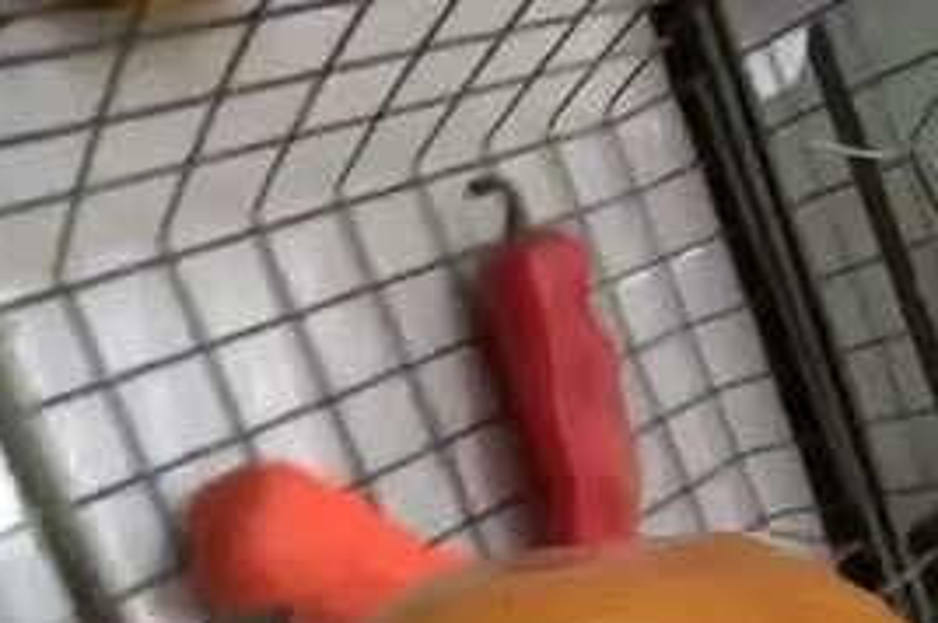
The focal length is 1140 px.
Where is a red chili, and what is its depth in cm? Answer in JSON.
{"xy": [561, 362], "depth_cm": 34.0}
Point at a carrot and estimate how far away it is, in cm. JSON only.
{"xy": [306, 554], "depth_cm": 28.1}
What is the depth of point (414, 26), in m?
0.366
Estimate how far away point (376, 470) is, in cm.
33.6
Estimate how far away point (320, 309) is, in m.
0.332
